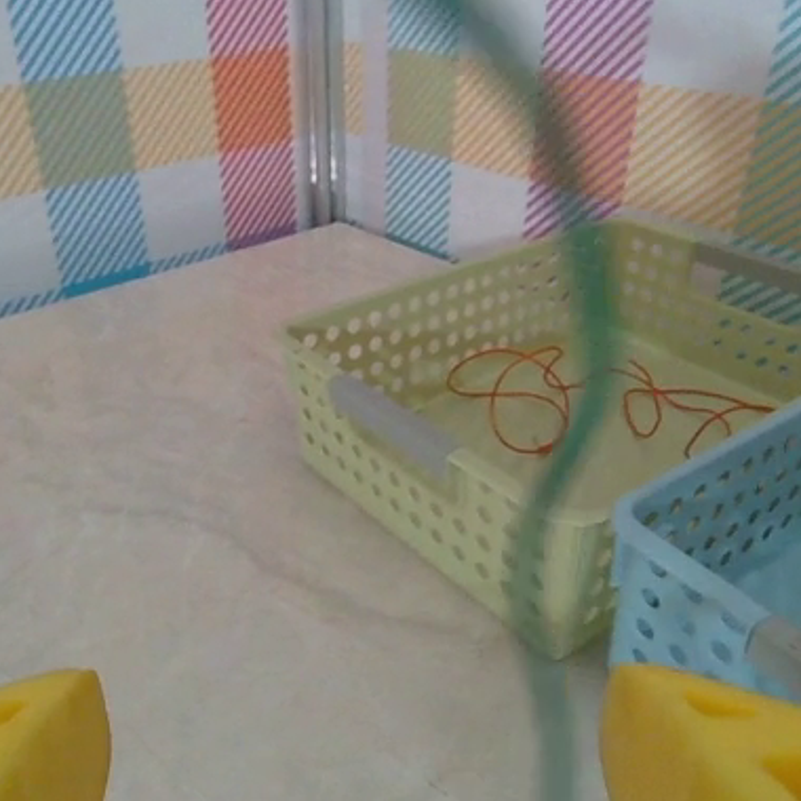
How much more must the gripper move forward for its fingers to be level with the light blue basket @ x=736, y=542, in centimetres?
22.4 cm
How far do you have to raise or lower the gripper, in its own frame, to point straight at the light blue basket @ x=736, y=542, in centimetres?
14.0 cm down
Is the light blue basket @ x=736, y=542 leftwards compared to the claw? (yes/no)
No
